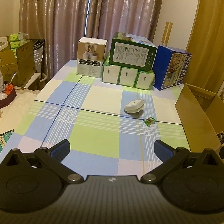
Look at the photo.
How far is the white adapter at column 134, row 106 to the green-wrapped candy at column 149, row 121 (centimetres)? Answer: My estimate is 8.2 cm.
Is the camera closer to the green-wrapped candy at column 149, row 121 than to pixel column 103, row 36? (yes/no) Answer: Yes
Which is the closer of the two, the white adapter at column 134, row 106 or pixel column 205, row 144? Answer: Pixel column 205, row 144 is closest.
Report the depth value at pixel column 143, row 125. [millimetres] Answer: Depth: 450 mm.
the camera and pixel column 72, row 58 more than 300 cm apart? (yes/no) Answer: No
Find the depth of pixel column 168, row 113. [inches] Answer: It's roughly 20.5 in from the lens.
